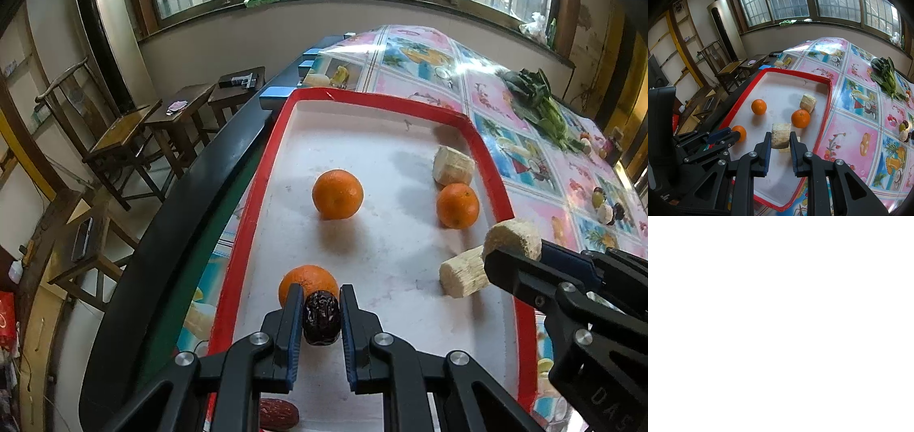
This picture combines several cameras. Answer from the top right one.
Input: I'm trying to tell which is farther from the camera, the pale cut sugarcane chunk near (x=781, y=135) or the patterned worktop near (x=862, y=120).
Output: patterned worktop
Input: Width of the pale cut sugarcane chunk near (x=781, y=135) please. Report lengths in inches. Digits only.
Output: 0.7
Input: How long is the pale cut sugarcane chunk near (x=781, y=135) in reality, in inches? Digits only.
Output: 1.1
